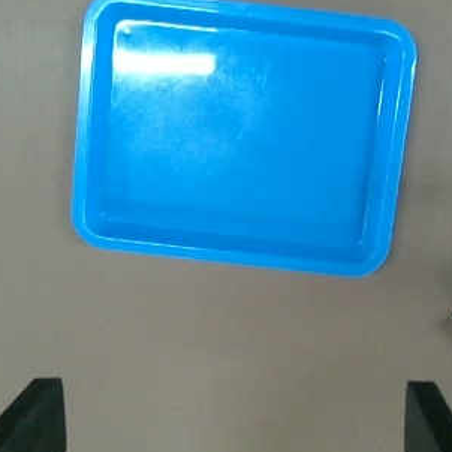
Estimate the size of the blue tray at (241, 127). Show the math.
Actual size ≈ 33.2 cm
Edge pixels: (78, 115), (401, 151)
Size in the image = √((401 - 78)² + (151 - 115)²) = 325 px
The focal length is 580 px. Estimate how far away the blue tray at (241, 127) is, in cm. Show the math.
Distance from the camera = focal length × actual size / size in the image = 580 × 33.2 / 325 = 59.2 cm
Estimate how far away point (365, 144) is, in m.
0.62
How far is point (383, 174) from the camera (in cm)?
60.2
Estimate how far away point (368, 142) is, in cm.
62.0
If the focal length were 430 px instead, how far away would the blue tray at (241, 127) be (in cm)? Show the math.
Distance from the camera = focal length × actual size / size in the image = 430 × 33.2 / 325 = 43.9 cm
